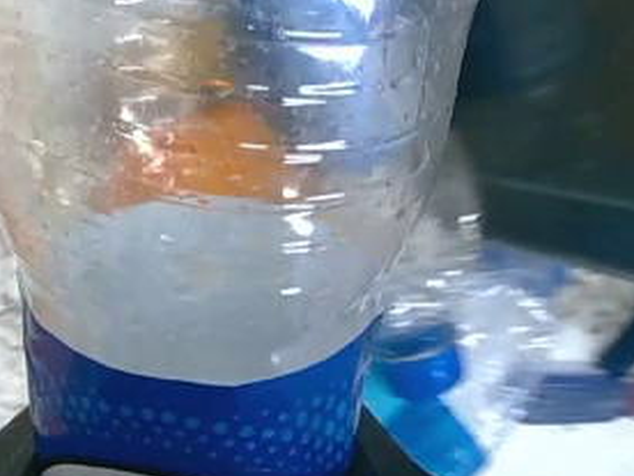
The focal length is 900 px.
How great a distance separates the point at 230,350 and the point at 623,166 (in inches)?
7.91

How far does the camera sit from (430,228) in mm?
293

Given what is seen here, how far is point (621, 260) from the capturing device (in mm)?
285

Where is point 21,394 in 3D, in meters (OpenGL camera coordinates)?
(-0.094, -0.050, -0.278)

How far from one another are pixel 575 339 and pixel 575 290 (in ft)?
0.079

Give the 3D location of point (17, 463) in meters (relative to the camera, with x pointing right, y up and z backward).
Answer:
(-0.036, -0.027, -0.105)

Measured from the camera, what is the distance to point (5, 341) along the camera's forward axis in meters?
0.273

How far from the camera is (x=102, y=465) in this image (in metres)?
0.096

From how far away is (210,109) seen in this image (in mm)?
86

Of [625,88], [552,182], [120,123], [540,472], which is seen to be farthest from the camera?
[540,472]

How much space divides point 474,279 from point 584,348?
143 mm

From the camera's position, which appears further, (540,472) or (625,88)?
(540,472)

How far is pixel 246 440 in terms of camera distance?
0.297ft

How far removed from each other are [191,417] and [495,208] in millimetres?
246

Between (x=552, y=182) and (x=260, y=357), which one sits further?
(x=552, y=182)

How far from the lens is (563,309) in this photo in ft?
1.423

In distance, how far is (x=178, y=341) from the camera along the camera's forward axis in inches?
3.42

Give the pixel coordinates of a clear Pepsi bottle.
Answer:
(200,196)
